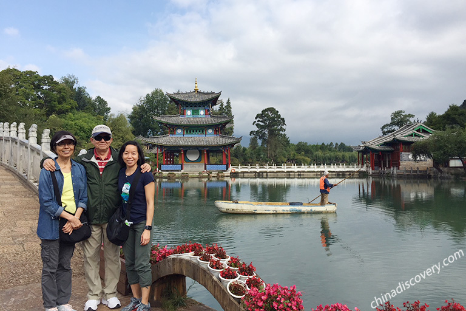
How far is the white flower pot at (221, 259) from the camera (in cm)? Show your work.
Endpoints: (214, 258), (230, 257)
Actual size ≈ 17.9 cm
Size in the image = √((230 − 214)² + (258 − 257)²) = 16 px
Focal length ≈ 330 px
Distance from the camera = focal length × actual size / size in the image = 330 × 17.9 / 16 = 369.2 cm
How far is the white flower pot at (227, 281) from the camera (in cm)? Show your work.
Endpoints: (218, 277), (239, 277)
Actual size ≈ 20.2 cm
Size in the image = 239 − 218 = 21 px
Distance from the camera = focal length × actual size / size in the image = 330 × 20.2 / 21 = 317.4 cm
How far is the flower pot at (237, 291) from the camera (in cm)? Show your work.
Endpoints: (227, 283), (245, 295)
Actual size ≈ 20.1 cm
Size in the image = √((245 − 227)² + (295 − 283)²) = 22 px
Distance from the camera = focal length × actual size / size in the image = 330 × 20.1 / 22 = 301.5 cm
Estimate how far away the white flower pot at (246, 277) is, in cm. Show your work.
Endpoints: (238, 277), (256, 275)
Actual size ≈ 17.8 cm
Size in the image = √((256 − 238)² + (277 − 275)²) = 18 px
Distance from the camera = focal length × actual size / size in the image = 330 × 17.8 / 18 = 326.3 cm
